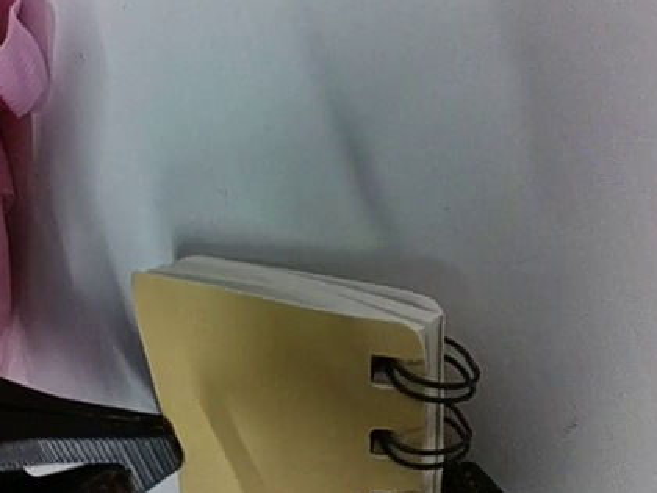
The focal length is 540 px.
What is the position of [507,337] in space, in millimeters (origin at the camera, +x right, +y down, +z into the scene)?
(31, 16, 90)

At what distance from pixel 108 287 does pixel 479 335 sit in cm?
11.6

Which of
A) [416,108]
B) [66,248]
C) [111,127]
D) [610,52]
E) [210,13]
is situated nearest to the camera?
[610,52]

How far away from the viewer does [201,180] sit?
129mm

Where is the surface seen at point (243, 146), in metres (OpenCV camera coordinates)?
(-0.019, -0.023, 0.120)

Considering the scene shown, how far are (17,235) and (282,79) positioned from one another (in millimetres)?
151

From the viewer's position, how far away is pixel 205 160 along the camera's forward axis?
0.419ft

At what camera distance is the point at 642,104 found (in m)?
0.073

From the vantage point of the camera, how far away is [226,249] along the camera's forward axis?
0.126 metres

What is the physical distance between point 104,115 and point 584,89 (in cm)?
13.4

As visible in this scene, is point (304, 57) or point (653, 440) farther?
point (304, 57)

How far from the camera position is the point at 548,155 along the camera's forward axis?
0.271 feet

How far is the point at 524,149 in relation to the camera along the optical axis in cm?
8.5

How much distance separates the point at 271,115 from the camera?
0.375 feet

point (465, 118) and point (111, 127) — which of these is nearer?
point (465, 118)

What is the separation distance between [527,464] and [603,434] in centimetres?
1.5

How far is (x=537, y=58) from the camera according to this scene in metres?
0.081

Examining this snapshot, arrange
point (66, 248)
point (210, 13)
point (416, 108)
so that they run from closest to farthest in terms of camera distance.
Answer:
point (416, 108) < point (210, 13) < point (66, 248)

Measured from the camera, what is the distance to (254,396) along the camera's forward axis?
10.5 cm

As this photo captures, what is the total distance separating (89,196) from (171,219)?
0.141 ft

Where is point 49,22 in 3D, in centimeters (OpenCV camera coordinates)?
(-10.4, -8.4, 17.0)

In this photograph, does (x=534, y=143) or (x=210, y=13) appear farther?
(x=210, y=13)

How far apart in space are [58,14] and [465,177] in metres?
0.159
